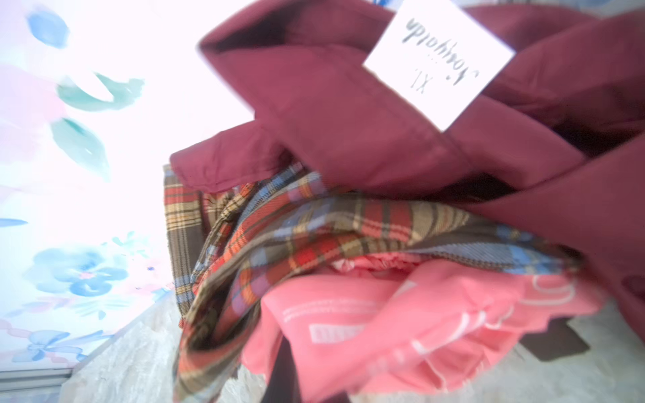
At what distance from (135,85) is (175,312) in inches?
15.32

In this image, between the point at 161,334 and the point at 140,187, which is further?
the point at 161,334

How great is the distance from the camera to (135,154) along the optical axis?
0.310m

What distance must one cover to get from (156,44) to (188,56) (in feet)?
0.101

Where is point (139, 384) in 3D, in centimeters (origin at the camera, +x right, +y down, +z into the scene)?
(-30.5, 31.8, 41.8)

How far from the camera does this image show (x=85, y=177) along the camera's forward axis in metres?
0.307

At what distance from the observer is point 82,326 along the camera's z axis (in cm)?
50.5

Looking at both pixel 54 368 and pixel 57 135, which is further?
pixel 54 368

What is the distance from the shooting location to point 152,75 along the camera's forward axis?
26.1 centimetres

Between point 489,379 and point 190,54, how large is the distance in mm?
427

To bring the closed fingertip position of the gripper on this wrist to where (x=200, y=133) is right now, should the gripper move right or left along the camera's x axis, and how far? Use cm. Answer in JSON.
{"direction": "left", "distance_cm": 14.6}

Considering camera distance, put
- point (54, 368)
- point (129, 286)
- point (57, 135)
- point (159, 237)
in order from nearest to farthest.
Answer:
point (57, 135) → point (159, 237) → point (129, 286) → point (54, 368)

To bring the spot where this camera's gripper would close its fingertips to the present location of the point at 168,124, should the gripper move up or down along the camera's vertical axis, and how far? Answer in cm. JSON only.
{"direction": "up", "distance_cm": 14.6}

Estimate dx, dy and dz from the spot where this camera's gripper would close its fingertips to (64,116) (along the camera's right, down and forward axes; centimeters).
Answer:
(-27.4, -14.2, 16.4)

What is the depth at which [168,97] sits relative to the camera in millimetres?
280

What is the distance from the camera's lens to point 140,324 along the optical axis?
0.494 meters

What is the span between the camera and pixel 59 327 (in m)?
0.485

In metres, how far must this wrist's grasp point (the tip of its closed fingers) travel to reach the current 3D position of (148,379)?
0.495

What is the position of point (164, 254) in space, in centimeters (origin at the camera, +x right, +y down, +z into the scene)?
(-27.6, 9.8, 44.6)

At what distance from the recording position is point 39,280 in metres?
0.389

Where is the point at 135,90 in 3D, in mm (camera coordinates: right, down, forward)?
(-198, -121, 264)

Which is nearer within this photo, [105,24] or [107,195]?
[105,24]

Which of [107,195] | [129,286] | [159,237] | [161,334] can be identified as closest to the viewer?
[107,195]

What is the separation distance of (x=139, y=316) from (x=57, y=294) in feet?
0.530

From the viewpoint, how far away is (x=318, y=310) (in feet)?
0.270

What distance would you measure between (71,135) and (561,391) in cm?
53.5

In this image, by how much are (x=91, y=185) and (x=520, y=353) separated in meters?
0.520
